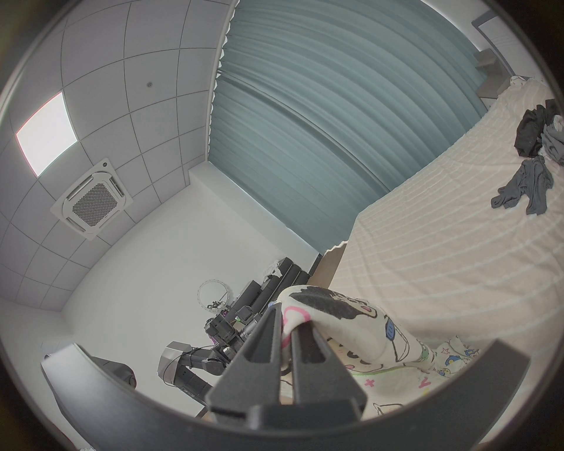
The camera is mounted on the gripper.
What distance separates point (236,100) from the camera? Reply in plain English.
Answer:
5.2 ft from the camera.
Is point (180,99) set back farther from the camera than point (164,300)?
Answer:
no
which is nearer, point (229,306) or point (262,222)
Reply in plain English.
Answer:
Point (229,306) is nearer.
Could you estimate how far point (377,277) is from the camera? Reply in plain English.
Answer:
2.2 ft.
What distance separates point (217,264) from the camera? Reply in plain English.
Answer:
I'd say 7.8 ft.
